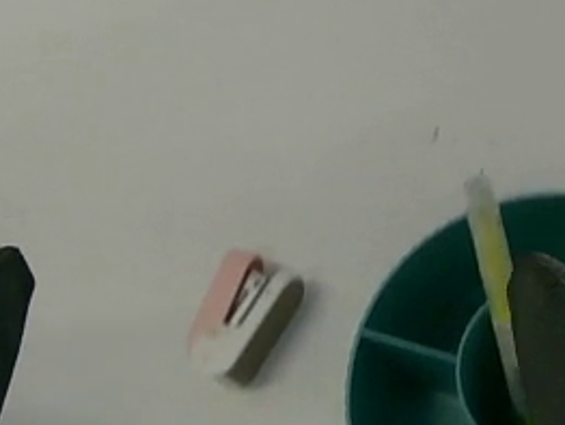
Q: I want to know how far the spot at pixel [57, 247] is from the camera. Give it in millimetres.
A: 501 mm
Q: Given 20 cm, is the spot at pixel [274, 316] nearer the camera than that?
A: No
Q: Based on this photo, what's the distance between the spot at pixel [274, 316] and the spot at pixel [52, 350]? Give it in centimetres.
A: 13.6 cm
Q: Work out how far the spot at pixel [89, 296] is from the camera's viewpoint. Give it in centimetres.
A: 47.9 cm
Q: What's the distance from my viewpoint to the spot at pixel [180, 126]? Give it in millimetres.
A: 509 mm
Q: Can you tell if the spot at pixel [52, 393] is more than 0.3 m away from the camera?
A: Yes
